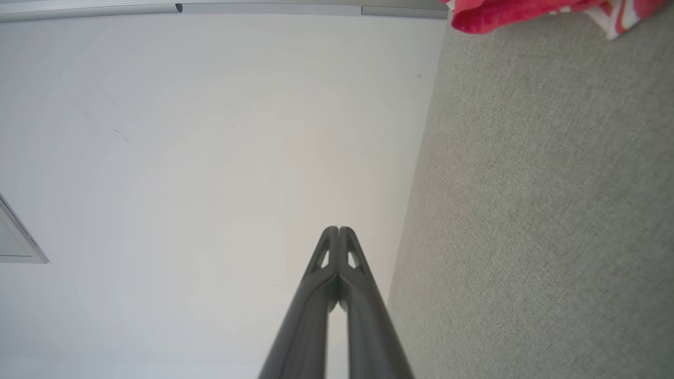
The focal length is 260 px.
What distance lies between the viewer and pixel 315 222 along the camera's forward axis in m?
0.69

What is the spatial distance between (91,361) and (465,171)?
1373mm

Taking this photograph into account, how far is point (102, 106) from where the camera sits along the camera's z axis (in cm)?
54.6

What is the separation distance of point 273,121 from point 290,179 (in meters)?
0.14

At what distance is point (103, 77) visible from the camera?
0.52m

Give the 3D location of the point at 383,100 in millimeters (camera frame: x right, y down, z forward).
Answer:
(102, -197, 576)

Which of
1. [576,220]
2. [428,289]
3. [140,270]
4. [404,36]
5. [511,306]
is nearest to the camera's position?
[576,220]

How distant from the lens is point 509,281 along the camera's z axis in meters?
0.18

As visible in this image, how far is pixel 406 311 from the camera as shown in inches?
15.89

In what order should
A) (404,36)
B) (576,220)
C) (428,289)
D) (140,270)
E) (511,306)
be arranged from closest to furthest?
(576,220), (511,306), (428,289), (404,36), (140,270)

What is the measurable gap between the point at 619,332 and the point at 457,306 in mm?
144

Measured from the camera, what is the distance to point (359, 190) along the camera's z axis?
65.4cm

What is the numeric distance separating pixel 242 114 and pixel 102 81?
11.68 inches

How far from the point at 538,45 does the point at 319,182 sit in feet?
1.73

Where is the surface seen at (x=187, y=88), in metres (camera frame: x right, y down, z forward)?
(-0.317, -0.214, 0.543)

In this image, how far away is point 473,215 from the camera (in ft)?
0.72

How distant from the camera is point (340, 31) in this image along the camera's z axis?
51.7 centimetres

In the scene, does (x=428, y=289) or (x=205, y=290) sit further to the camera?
(x=205, y=290)

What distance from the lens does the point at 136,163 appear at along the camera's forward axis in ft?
1.98

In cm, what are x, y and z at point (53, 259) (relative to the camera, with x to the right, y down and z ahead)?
(-81.7, 20.2, 70.6)

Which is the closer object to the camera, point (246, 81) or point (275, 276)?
point (246, 81)

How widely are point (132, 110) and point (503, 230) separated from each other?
70.5 cm

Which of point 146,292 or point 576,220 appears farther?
point 146,292
